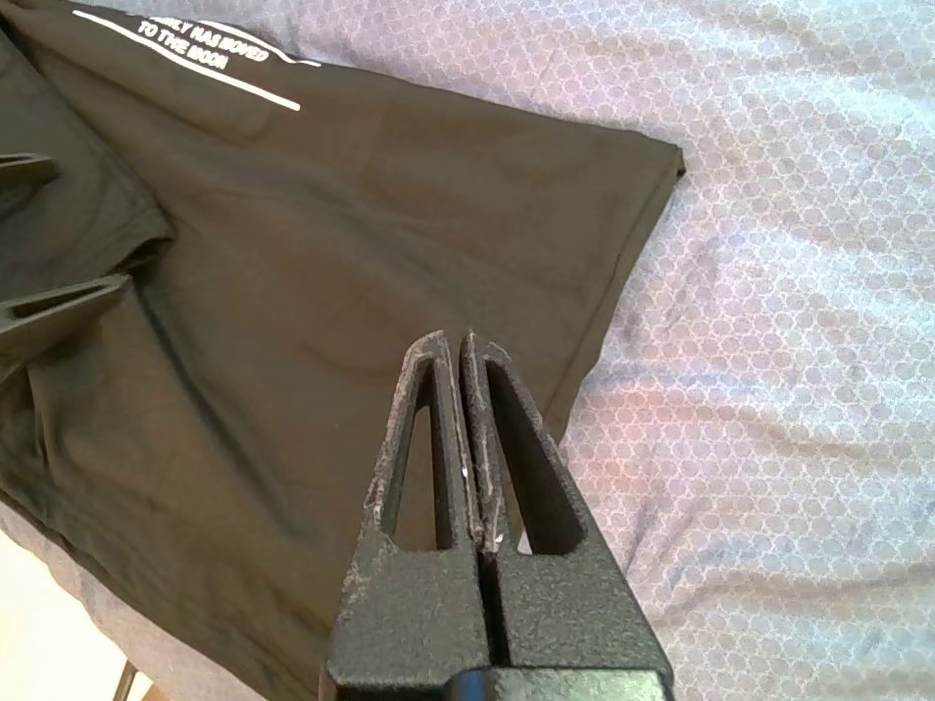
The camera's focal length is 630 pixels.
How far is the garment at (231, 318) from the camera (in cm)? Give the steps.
Physical size ≈ 31.0 cm
Edge pixels: (153, 618), (299, 60)
Size in the image = √((299 − 153)² + (618 − 60)²) = 577 px
Depth = focal length × physical size / size in the image = 630 × 31.0 / 577 = 33.8 cm
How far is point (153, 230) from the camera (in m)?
0.355
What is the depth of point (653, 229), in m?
0.266
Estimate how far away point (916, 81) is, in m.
0.241
